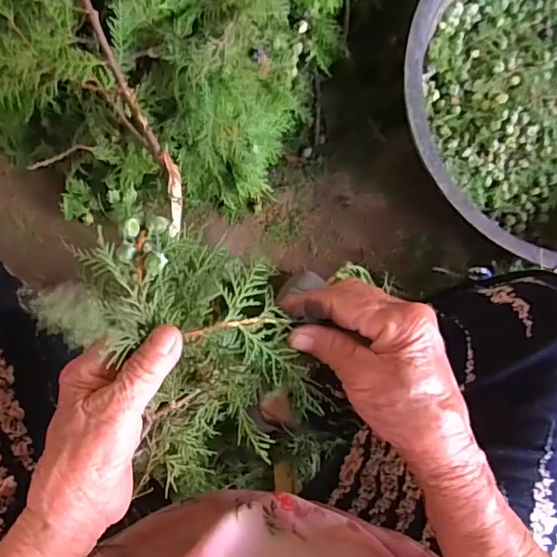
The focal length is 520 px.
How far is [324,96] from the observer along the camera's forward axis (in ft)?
2.525

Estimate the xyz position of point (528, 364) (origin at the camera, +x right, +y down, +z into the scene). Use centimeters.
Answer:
(17.4, 6.4, 37.4)

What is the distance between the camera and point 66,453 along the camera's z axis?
0.809ft

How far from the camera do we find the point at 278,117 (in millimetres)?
718

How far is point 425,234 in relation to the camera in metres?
0.798

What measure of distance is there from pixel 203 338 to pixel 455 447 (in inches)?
6.01

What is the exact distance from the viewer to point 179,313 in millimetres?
293

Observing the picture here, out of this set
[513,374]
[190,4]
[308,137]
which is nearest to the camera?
[513,374]

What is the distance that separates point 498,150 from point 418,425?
22.88 inches

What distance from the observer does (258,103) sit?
0.694 m

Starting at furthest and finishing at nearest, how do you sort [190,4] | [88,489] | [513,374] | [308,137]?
[308,137] → [190,4] → [513,374] → [88,489]

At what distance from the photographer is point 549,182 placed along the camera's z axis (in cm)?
78.6

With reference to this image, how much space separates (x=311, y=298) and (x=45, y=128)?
0.588 metres

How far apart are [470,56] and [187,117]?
398mm

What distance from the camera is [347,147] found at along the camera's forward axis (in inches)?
31.52

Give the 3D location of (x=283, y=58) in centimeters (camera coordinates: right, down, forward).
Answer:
(0.1, -26.2, 70.7)

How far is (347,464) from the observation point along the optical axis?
0.440 m

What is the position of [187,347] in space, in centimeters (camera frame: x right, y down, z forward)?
(-5.3, 4.2, 29.2)

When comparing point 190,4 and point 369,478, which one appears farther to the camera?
point 190,4

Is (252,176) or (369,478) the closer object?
(369,478)

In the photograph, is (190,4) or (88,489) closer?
(88,489)

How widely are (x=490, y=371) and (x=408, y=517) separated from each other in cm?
12.5
